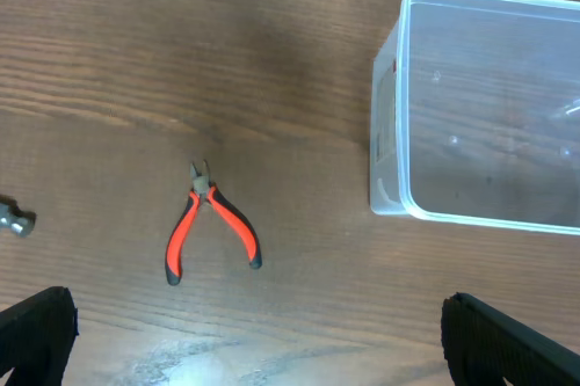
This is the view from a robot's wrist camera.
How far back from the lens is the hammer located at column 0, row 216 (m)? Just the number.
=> 0.316
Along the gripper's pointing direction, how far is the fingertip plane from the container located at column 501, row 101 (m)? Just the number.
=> 0.314
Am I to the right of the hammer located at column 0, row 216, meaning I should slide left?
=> Yep
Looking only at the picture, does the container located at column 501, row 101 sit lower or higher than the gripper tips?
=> Higher
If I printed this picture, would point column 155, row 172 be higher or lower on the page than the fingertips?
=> Higher
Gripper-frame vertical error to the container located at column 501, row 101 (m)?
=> down 0.028
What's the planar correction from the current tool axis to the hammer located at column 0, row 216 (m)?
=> left 0.219 / down 0.096
